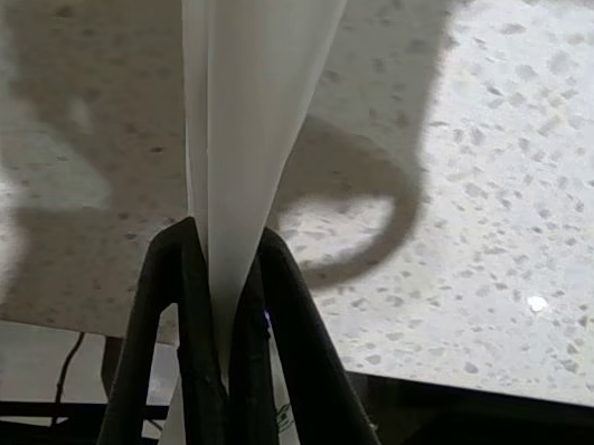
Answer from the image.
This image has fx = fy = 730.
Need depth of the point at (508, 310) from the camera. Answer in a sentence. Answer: The camera is separated from the point at (508, 310) by 26.8cm.
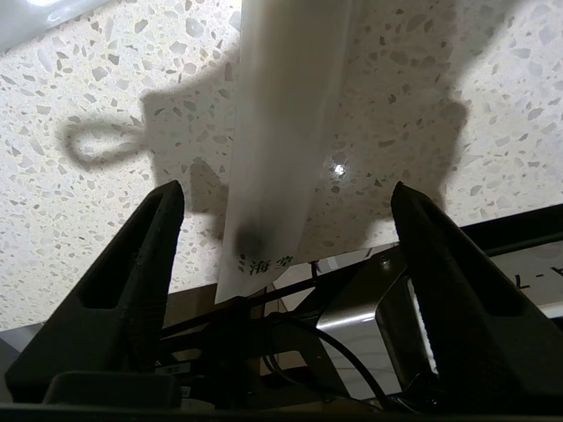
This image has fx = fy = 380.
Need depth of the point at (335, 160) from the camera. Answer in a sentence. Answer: The camera is separated from the point at (335, 160) by 14.9cm.
